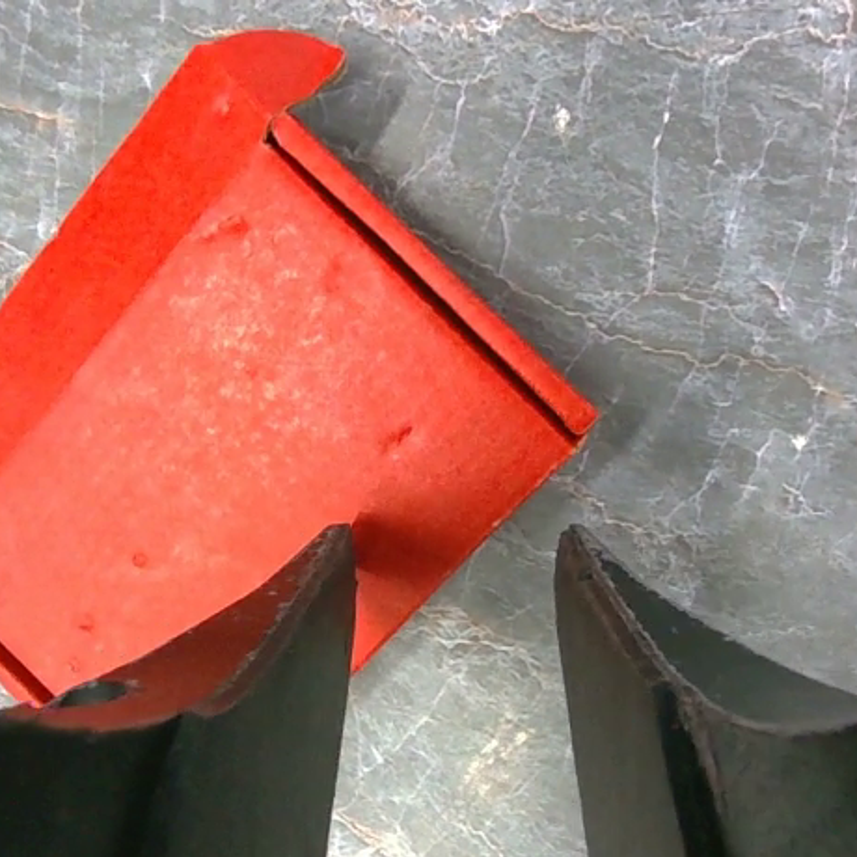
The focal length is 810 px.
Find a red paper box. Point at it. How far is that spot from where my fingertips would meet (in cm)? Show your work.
Where the fingertips would meet: pixel (455, 540), depth ≈ 15.0 cm
Red paper box: pixel (239, 380), depth ≈ 15.4 cm
Ahead = object depth − fingertip depth = 15.4 − 15.0 = 0.4 cm
Right of the fingertips ≈ -4.1 cm
Down from the fingertips ≈ -3.0 cm
Total distance = √(ahead² + right² + down²) = √(0.4² + (-4.1)² + (-3.0)²) = 5.1 cm
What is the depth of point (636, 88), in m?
0.158
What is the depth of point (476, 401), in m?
0.146
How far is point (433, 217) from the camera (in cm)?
16.9
